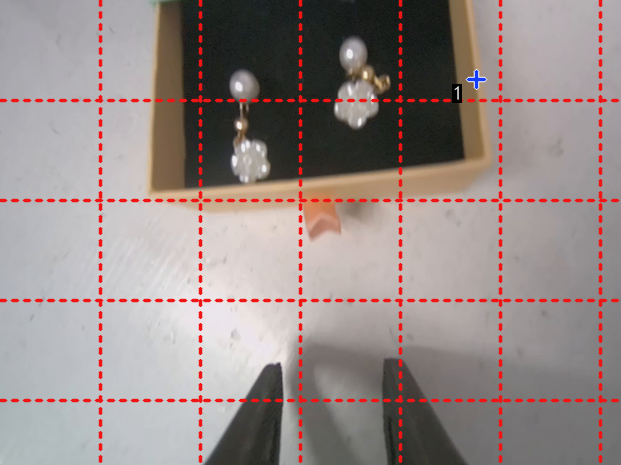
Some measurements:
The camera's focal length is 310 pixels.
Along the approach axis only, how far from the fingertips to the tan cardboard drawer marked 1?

Approx. 0.02 m.

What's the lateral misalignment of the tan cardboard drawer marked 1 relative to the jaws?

Right 0.04 m.

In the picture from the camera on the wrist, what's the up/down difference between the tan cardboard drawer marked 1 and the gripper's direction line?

Up 0.08 m.

